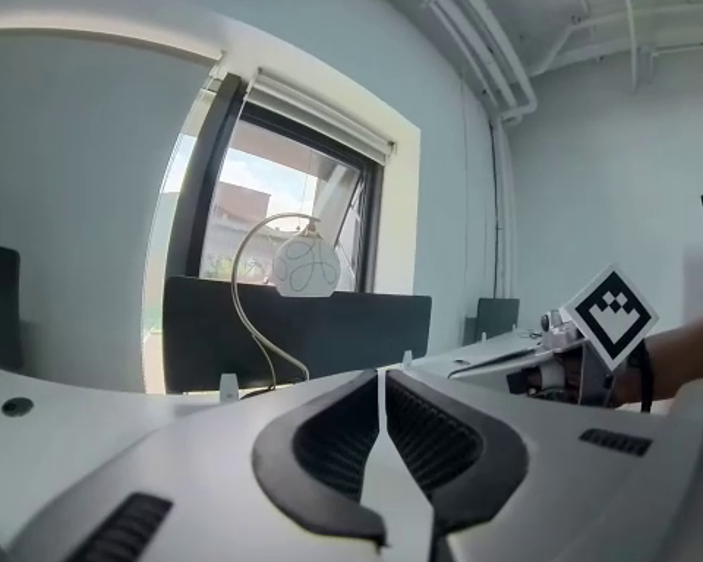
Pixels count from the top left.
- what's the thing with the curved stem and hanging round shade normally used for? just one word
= lighting
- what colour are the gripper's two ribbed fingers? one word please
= black
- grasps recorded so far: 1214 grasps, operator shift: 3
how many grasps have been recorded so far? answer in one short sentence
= 1214 grasps have been recorded so far.
- Check which of the spot at (202, 233) and the spot located at (303, 267) is farther from the camera.
= spot at (202, 233)
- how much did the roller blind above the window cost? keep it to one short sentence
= i can't tell what the blind cost from a photo.
- Please report the distance between the lens and the spot at (233, 174). Use cm. Number only.
= 75.8
